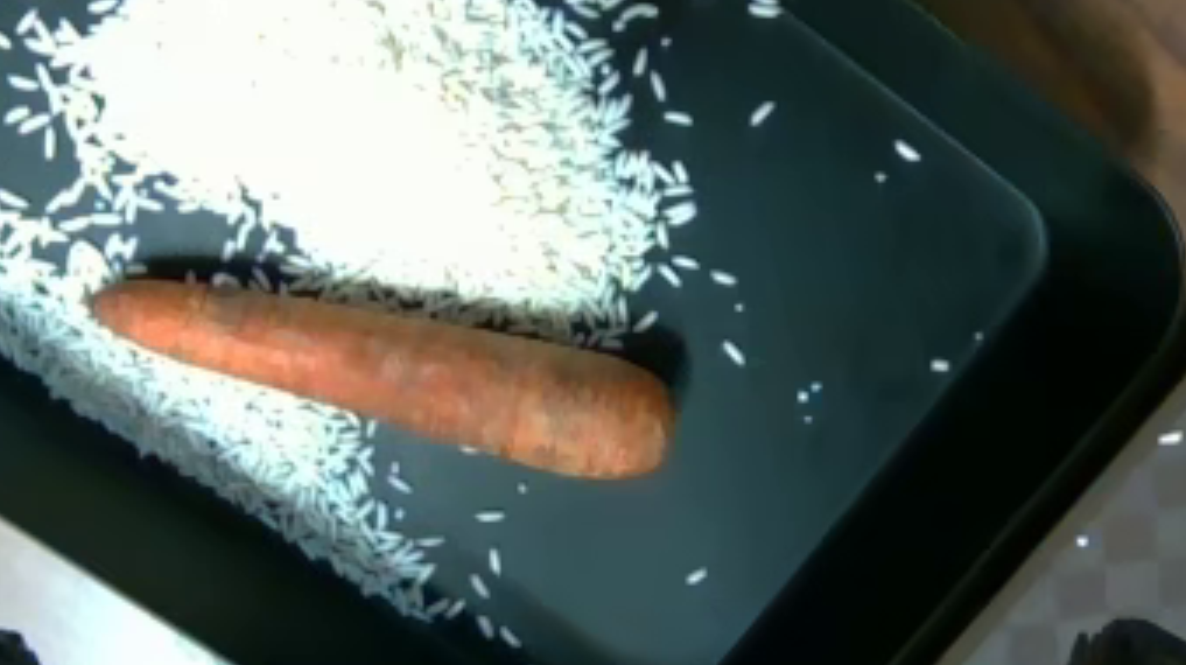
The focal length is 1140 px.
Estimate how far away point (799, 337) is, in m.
0.261
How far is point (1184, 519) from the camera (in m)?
0.270
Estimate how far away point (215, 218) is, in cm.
25.3
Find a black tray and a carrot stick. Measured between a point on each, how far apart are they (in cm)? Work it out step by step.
Black tray: at (879, 509), depth: about 26.5 cm
Carrot stick: at (554, 407), depth: about 24.1 cm
Offset across the image: about 8.0 cm
Depth offset = 26.5 - 24.1 = 2.4 cm
Distance = sqrt(offset across the image^2 + depth offset^2) = sqrt(8.0^2 + 2.4^2) = 8.4 cm
